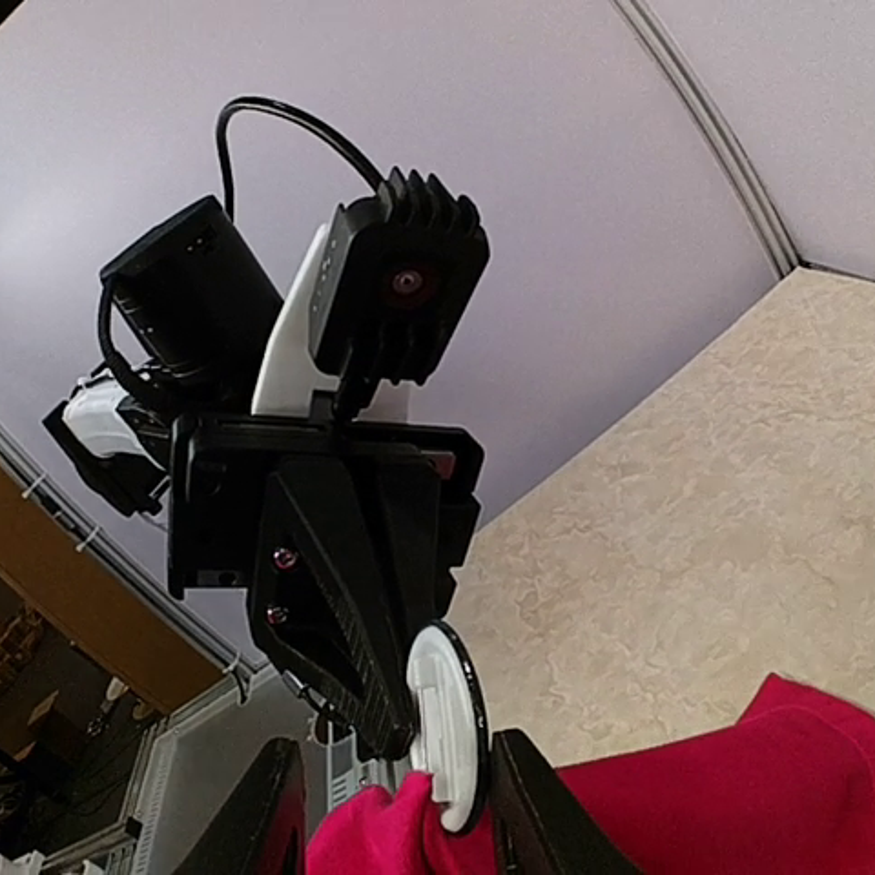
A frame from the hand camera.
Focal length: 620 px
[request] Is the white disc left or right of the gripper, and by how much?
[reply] For the white disc: 0.5in right.
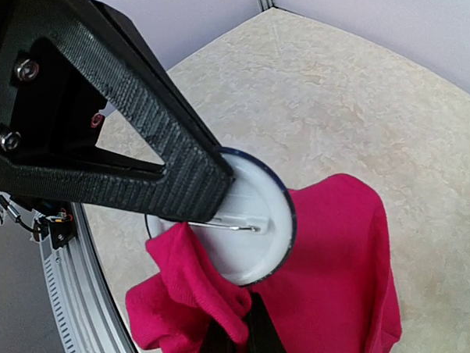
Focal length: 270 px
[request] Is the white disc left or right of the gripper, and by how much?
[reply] For the white disc: 0.2in right.
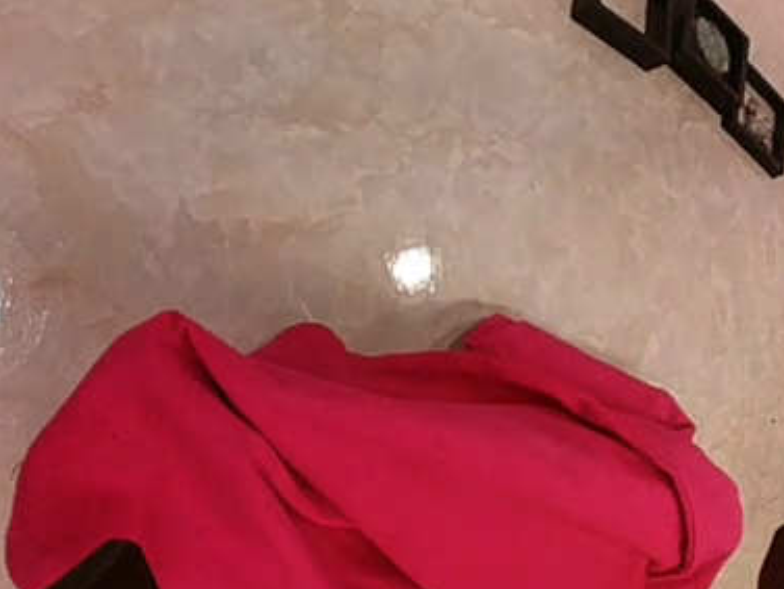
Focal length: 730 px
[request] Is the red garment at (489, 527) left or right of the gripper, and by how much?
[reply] For the red garment: 0.6in right.
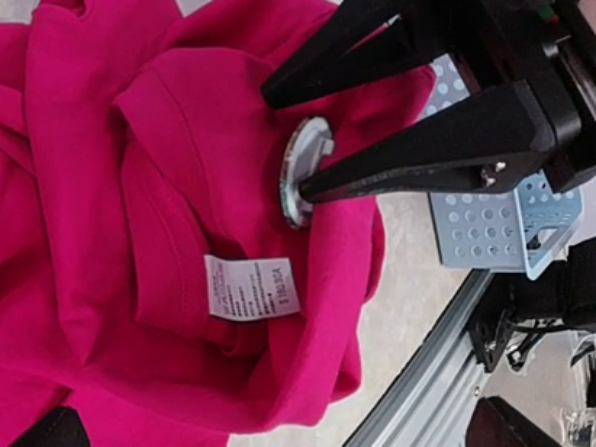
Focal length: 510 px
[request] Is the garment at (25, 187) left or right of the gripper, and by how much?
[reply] For the garment: 4.1in left.
